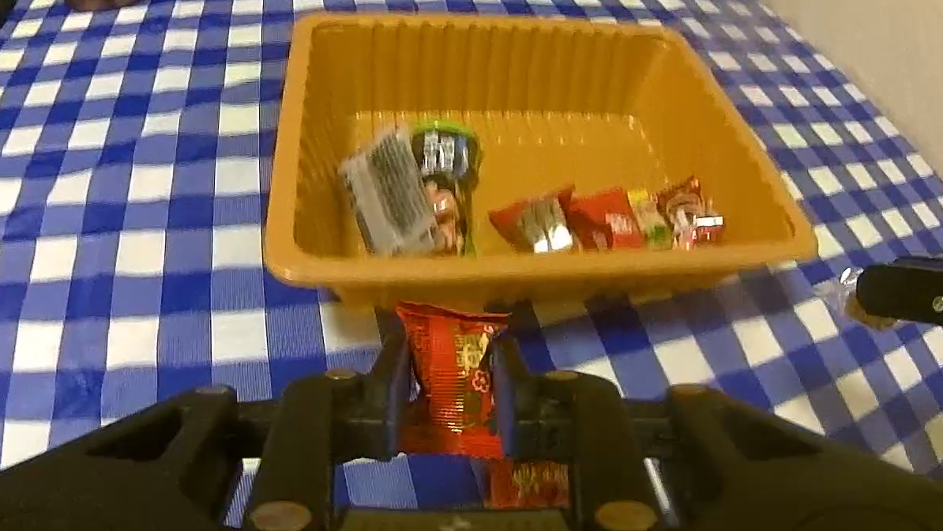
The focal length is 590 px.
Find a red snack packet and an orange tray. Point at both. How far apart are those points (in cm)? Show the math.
Red snack packet: pixel (450, 416), depth ≈ 14.2 cm
Orange tray: pixel (595, 106), depth ≈ 42.1 cm
Gap in the image plane ≈ 16.4 cm
Depth gap = 42.1 - 14.2 = 27.9 cm
Straight-line distance = √(gap in the image plane² + depth gap²) = √(16.4² + 27.9²) = 32.4 cm
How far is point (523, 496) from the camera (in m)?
0.22
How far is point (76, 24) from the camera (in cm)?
43.4
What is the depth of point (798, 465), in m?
0.06
